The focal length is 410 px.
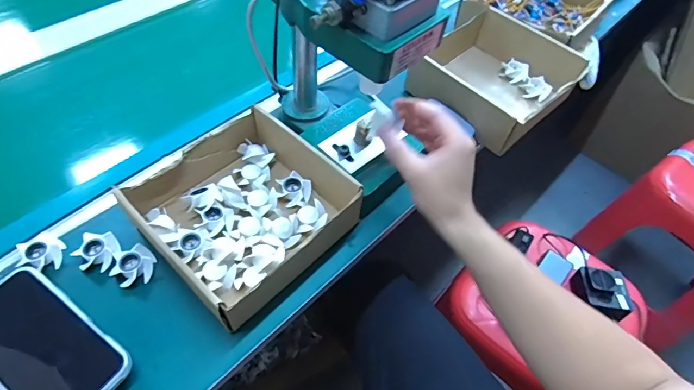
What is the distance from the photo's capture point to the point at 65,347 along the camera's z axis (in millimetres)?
527

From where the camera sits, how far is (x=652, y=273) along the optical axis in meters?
1.32

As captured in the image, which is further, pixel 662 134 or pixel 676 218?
pixel 662 134

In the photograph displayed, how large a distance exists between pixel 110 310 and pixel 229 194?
6.69 inches

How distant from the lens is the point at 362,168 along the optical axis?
19.49 inches

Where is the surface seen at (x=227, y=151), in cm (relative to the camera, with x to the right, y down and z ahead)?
(-15.3, -5.6, 52.0)

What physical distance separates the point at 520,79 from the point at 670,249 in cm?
99.6

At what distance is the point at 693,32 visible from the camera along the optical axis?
3.904ft

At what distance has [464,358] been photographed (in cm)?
56.9

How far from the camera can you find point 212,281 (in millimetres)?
426

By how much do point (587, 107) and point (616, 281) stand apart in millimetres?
915

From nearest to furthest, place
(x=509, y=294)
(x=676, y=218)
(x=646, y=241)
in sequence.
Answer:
(x=509, y=294) < (x=676, y=218) < (x=646, y=241)

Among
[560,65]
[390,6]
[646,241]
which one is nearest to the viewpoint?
[390,6]

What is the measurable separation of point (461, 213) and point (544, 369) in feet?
0.56

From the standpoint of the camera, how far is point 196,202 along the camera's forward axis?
469mm

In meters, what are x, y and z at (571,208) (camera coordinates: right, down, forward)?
(0.757, 0.045, 1.415)

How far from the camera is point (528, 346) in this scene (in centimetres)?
41.3

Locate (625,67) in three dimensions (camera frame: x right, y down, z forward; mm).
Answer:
(870, -399, 1321)

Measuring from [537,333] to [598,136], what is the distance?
1305 mm

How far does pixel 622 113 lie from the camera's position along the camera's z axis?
4.523 feet

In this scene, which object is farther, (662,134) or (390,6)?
(662,134)

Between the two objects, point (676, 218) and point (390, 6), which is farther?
point (676, 218)

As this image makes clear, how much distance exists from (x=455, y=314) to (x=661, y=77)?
3.556ft
